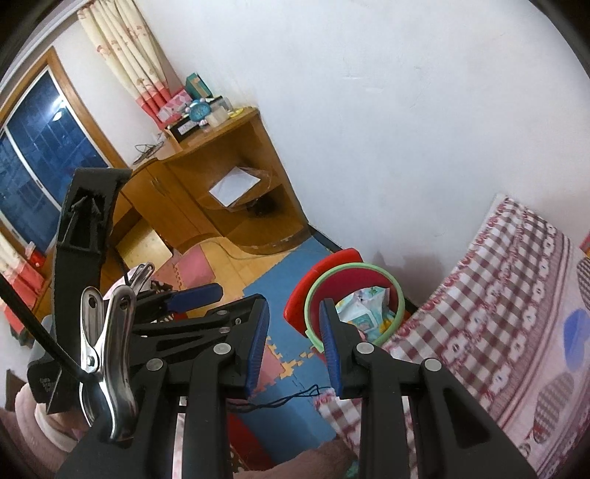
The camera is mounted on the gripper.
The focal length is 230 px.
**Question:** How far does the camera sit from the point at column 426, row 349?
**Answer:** around 17.8 centimetres

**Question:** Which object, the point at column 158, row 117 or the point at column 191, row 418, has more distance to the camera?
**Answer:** the point at column 158, row 117

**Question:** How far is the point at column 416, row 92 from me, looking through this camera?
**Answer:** around 26.7 centimetres

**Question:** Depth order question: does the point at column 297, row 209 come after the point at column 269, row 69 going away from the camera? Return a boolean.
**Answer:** true

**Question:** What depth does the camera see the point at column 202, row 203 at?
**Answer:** around 118.4 centimetres

